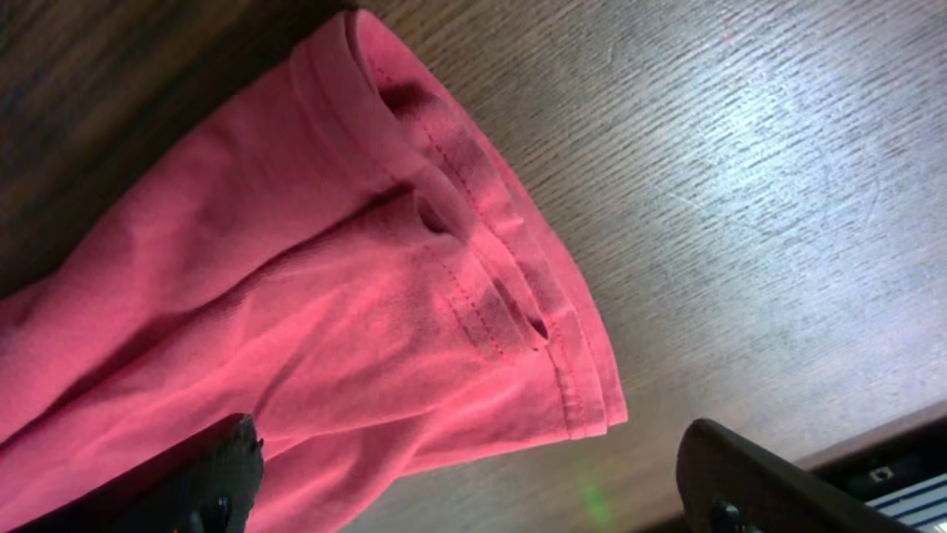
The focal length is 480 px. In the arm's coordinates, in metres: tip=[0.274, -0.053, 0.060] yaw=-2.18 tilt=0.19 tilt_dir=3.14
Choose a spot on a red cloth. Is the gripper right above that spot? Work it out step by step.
Red cloth: pixel (323, 283)
Going straight down, the gripper lands at: (450, 286)
Offset right in the picture: about -0.035 m
Offset up in the picture: about 0.003 m
Picture right, in the arm's axes = (cos(yaw), sin(yaw)) = (cos(-2.18), sin(-2.18)) = (-0.572, -0.820)
Picture up, in the arm's axes = (-sin(yaw), cos(yaw)) = (0.820, -0.572)
Move = offset right * picture right + offset up * picture up = -0.035 * (-0.572, -0.820) + 0.003 * (0.820, -0.572) = (0.022, 0.027) m
New position = tip + move = (0.274, -0.053) + (0.022, 0.027) = (0.296, -0.026) m
Distance to move = sqrt(0.022^2 + 0.027^2) = 0.035 m
Lined up (within 0.02 m)? 0.035 >= 0.02, so no
